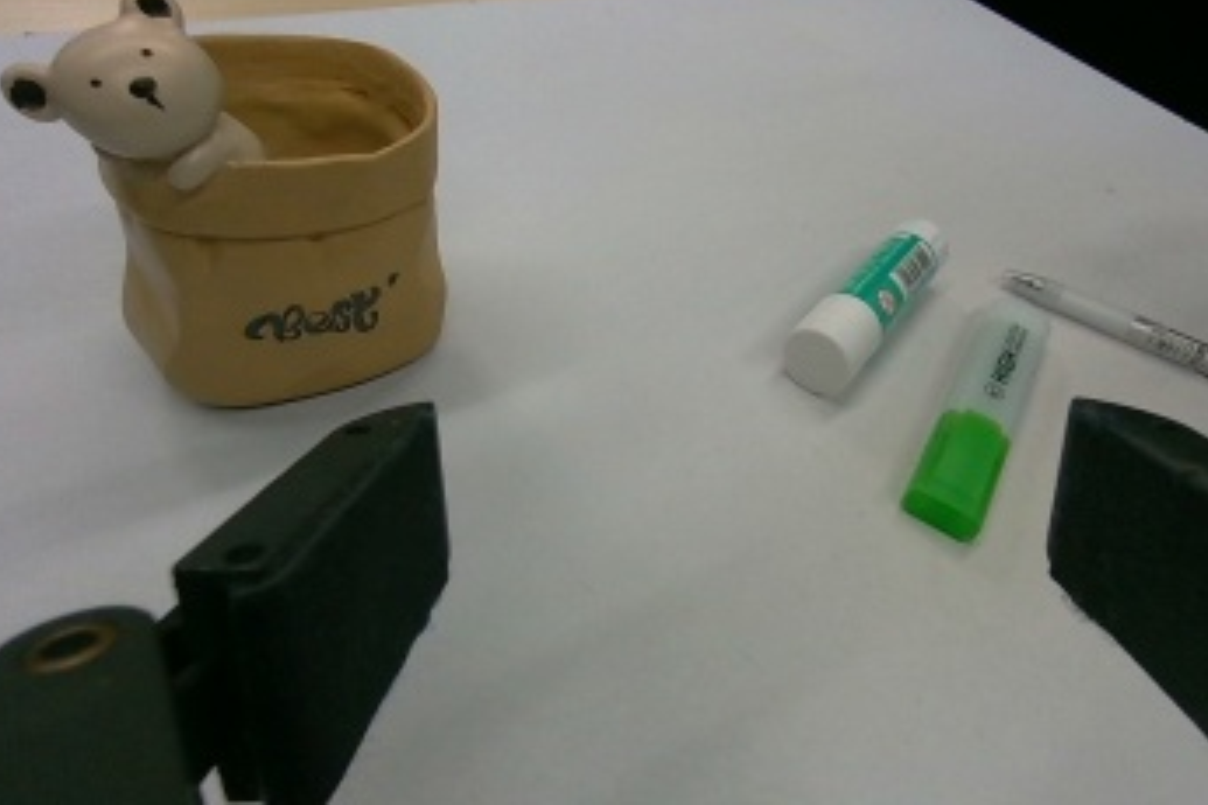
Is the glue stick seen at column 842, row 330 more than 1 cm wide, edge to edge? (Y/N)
Y
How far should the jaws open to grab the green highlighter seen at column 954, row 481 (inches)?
0.9 in
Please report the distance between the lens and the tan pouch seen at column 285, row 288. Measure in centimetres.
18.8 cm
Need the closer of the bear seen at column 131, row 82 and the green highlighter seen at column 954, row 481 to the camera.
The bear
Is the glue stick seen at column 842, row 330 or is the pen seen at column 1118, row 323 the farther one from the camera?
The pen
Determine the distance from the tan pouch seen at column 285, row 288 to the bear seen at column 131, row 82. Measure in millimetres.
56 mm
